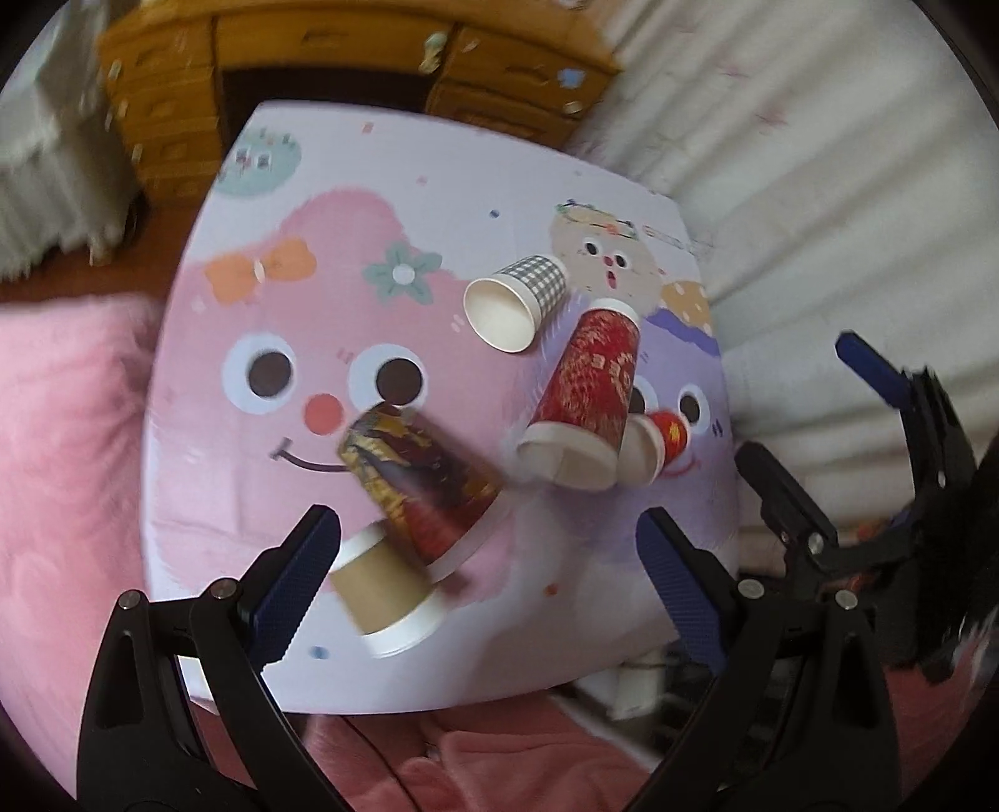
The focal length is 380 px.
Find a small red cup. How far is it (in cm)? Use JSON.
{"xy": [656, 440], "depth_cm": 34.2}
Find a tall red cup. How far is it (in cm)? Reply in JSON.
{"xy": [587, 399], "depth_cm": 31.5}
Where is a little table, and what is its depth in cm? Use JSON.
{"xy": [206, 349], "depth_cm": 28.8}
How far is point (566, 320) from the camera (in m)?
0.435
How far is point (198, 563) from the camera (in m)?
0.240
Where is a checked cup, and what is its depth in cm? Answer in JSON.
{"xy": [519, 301], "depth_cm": 33.7}
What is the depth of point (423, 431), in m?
0.282
